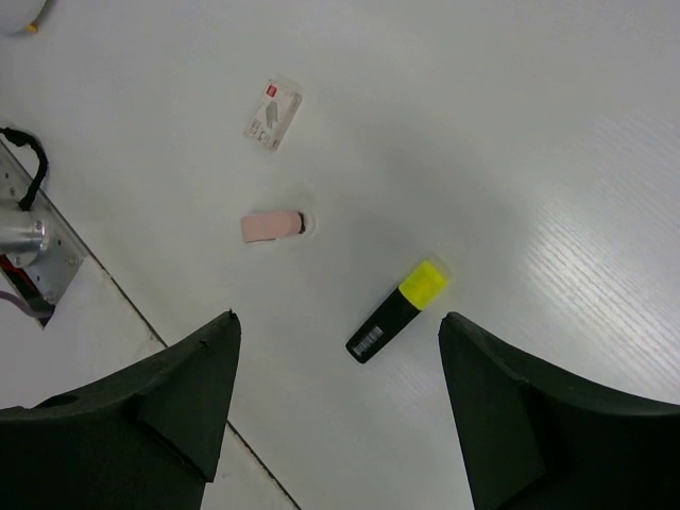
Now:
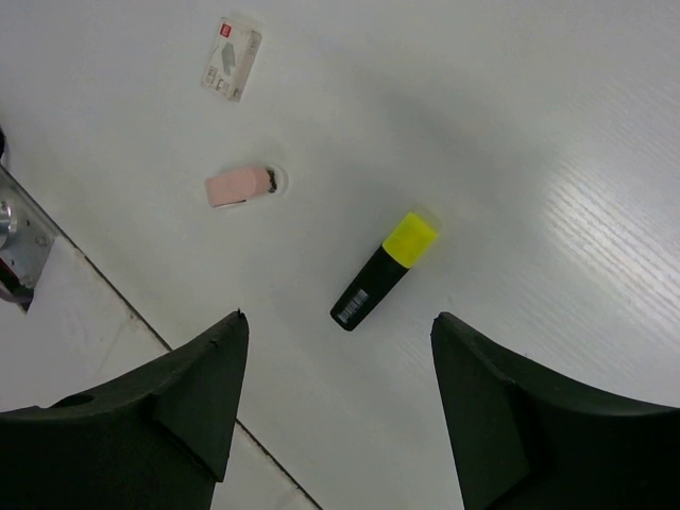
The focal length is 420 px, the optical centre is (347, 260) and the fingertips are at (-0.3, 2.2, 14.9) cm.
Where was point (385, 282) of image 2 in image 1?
[399, 320]
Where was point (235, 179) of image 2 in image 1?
[271, 220]
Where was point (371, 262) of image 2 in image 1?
[387, 303]
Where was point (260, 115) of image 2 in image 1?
[295, 165]
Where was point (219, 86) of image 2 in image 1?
[261, 137]
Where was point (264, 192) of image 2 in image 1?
[294, 233]
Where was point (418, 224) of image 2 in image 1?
[431, 272]
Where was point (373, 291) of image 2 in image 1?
[387, 328]
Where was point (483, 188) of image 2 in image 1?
[490, 244]
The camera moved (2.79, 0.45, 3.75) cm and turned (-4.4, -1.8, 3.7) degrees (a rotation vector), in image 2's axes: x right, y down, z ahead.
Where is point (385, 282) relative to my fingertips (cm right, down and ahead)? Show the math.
Match in image 1: (399, 320)
Lens distortion: small
With the camera's turn undone = (399, 320) rotated by (4.4, 1.8, -3.7) degrees = (415, 284)
Parallax in x = 415 − 385 = 30 px
Pixels from centre = 415 − 347 = 68 px
Depth = (focal length × move right − pixels from centre × move ahead) ÷ parallax = (420 × 2.79 − 68 × 3.75) ÷ 30 = (1171.8 − 255) ÷ 30 = 916.8 ÷ 30 = 30.6 cm
Right of the camera = (x − centre x) × depth ÷ focal length = (385 − 347) × 30.6 ÷ 420 = 2.8 cm
Down from the camera = (y − centre y) × depth ÷ focal length = (282 − 260) × 30.6 ÷ 420 = 1.6 cm
From the fingertips = (right, down, depth) − fingertips = (2.8, 1.6, 30.6) − (-0.3, 2.2, 14.9) = (3.1, -0.6, 15.7) cm
Would the fingertips close on that exact spot? no
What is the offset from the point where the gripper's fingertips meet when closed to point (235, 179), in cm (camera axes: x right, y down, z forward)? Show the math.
Match in image 1: (271, 220)
Lens distortion: small
With the camera's turn undone = (271, 220) rotated by (4.4, 1.8, -3.7) degrees = (280, 192)
Parallax in x = 280 − 235 = 45 px
Pixels from centre = 280 − 347 = -67 px
Depth = (focal length × move right − pixels from centre × move ahead) ÷ parallax = (420 × 2.79 − (-67) × 3.75) ÷ 45 = (1171.8 − (-251.25)) ÷ 45 = 1423.05 ÷ 45 = 31.6 cm
Right of the camera = (x − centre x) × depth ÷ focal length = (235 − 347) × 31.6 ÷ 420 = -8.4 cm
Down from the camera = (y − centre y) × depth ÷ focal length = (179 − 260) × 31.6 ÷ 420 = -6.1 cm
From the fingertips = (right, down, depth) − fingertips = (-8.4, -6.1, 31.6) − (-0.3, 2.2, 14.9) = (-8.1, -8.3, 16.7) cm
Would the fingertips close on that exact spot? no
